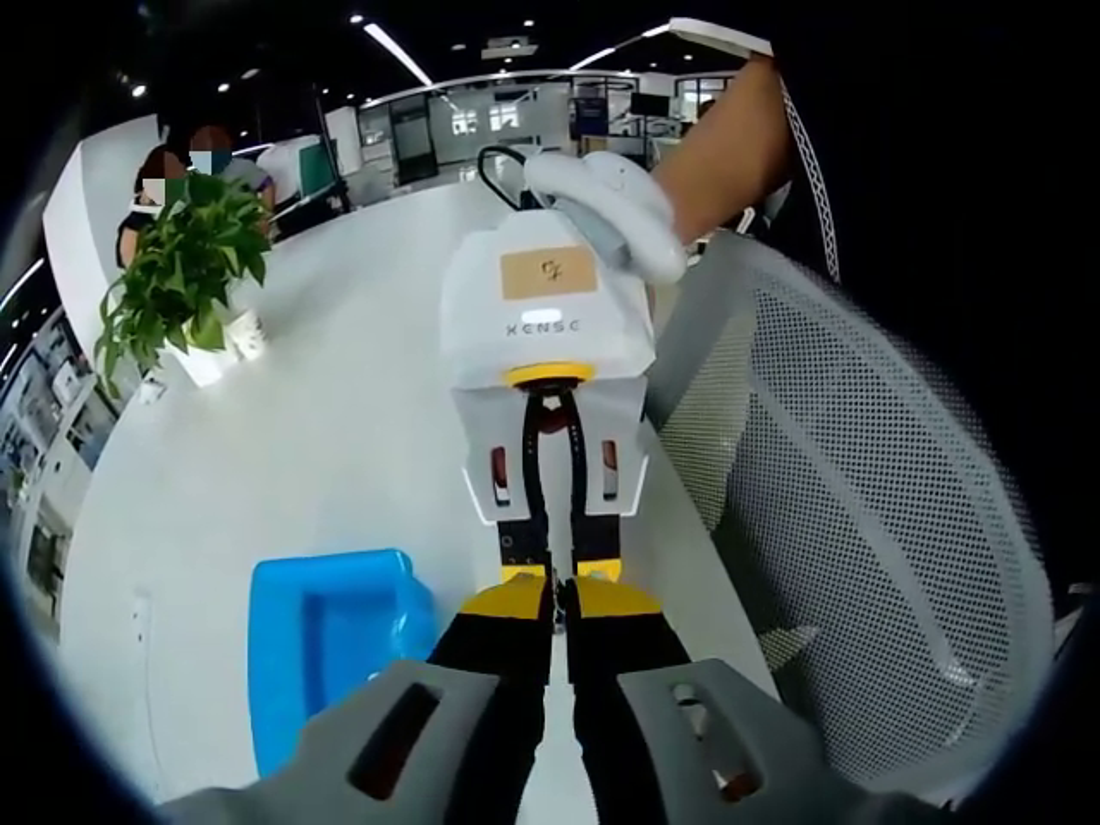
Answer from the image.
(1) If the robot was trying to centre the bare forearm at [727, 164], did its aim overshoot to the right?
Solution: No.
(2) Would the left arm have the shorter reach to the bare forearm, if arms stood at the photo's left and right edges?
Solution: No.
